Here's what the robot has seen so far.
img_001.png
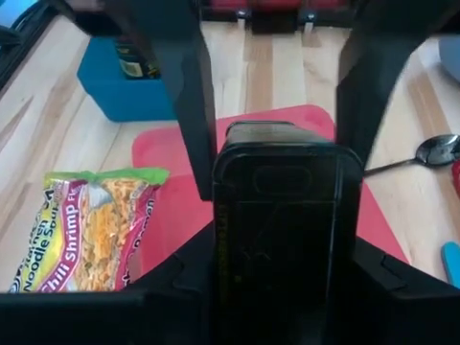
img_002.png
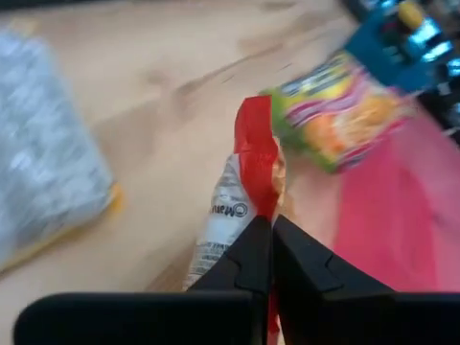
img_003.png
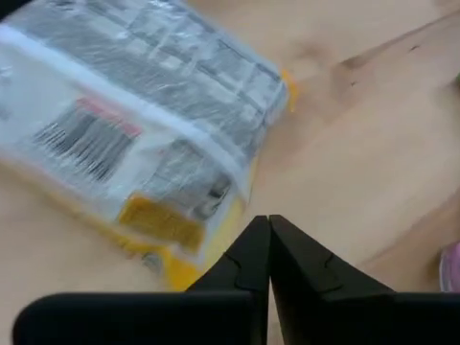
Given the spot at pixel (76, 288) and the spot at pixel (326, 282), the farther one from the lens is the spot at pixel (76, 288).
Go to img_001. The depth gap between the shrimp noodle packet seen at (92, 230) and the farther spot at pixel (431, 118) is 150 millimetres.
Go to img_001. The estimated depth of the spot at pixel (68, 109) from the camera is 401 millimetres.
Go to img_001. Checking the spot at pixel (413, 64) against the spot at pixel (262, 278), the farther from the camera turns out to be the spot at pixel (413, 64).
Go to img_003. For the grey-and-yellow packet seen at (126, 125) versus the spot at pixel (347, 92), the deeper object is the spot at pixel (347, 92).
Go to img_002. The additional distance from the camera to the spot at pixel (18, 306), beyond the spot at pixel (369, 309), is 108 millimetres.
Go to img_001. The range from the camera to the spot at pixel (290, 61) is 452 millimetres.
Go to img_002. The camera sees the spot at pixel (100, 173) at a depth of 163 millimetres.
